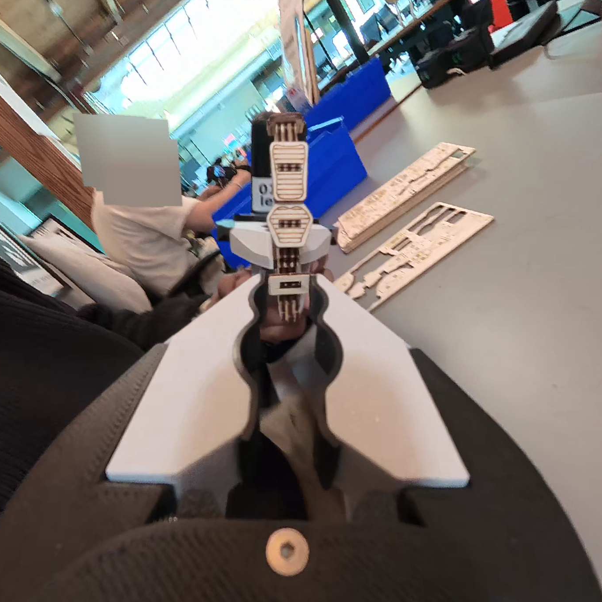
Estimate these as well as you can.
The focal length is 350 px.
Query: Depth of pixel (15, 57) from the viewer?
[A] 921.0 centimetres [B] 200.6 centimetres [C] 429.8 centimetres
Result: [C]
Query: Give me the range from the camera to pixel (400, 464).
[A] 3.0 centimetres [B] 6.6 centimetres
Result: [B]
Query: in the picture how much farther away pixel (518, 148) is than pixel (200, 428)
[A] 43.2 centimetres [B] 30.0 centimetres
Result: [B]
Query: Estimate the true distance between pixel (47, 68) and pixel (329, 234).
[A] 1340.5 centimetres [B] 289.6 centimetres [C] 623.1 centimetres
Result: [C]
